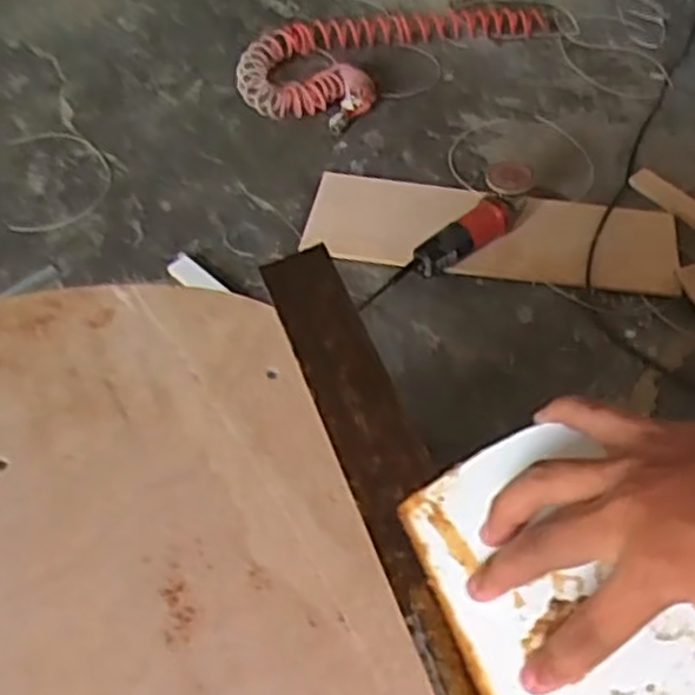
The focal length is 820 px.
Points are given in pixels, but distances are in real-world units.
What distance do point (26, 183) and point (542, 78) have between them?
1.08 metres

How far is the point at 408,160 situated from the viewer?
161.2cm

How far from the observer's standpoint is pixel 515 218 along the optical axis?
144.0 centimetres

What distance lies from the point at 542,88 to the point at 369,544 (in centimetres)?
151.7

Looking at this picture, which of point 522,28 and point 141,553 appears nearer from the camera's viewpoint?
point 141,553

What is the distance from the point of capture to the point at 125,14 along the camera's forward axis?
1928 mm

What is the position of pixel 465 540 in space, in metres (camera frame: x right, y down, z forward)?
(0.056, 0.089, 0.386)

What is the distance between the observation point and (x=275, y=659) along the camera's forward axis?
391 millimetres

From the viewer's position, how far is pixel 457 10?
6.274 ft

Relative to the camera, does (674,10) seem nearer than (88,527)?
No

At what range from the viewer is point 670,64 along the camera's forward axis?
178.7 centimetres

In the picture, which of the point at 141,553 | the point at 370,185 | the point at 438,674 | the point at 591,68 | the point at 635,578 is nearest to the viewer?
the point at 635,578

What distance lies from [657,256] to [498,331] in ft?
1.10

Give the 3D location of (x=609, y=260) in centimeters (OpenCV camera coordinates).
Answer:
(46.9, -15.4, 141.9)

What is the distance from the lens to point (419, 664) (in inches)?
15.15

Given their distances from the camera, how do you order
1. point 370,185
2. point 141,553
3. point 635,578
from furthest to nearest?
1. point 370,185
2. point 141,553
3. point 635,578

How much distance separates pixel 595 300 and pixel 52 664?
115.7cm

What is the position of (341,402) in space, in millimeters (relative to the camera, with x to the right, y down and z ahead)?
(-3, 30, 468)

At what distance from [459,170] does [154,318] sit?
123.4 cm

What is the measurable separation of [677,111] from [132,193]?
1152mm

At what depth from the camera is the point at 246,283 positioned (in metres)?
1.45

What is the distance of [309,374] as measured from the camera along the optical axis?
47.9 centimetres

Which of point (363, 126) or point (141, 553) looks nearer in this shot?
point (141, 553)
